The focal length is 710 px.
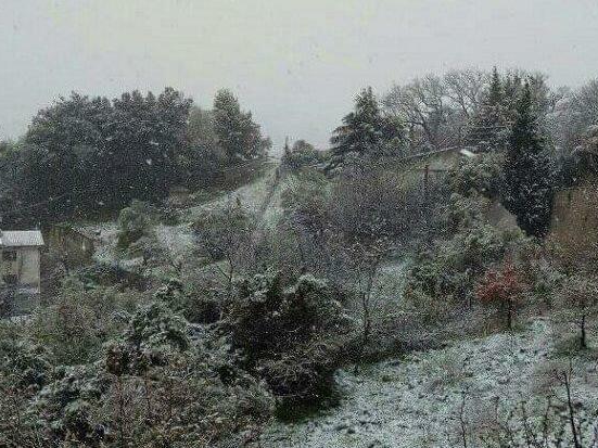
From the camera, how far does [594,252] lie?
1639 centimetres

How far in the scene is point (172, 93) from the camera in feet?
113

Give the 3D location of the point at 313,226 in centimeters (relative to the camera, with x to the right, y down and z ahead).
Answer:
(46, 7, 2251)

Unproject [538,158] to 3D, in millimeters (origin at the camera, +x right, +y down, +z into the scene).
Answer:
(7397, -2011, 21529)

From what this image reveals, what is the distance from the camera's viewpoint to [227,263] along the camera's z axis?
69.9 ft

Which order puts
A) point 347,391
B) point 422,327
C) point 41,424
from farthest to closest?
point 422,327 → point 347,391 → point 41,424

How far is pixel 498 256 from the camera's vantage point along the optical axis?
1816 centimetres

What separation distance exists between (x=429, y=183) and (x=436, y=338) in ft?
29.6

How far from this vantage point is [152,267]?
24183 millimetres

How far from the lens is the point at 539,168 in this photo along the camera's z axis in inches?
844

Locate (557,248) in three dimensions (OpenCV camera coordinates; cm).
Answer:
(663, 64, 1789)

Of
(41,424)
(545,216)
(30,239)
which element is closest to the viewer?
(41,424)

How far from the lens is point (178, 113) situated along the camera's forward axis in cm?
3346

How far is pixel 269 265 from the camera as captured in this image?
17.3 meters

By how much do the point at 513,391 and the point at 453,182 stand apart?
1152cm

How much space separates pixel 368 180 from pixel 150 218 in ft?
31.5

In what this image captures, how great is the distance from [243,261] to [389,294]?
4109 mm

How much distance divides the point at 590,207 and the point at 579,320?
236 inches

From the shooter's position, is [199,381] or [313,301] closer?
[199,381]

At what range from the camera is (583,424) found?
390 inches

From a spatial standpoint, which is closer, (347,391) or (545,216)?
(347,391)

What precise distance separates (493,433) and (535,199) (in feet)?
43.6

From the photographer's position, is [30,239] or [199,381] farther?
[30,239]
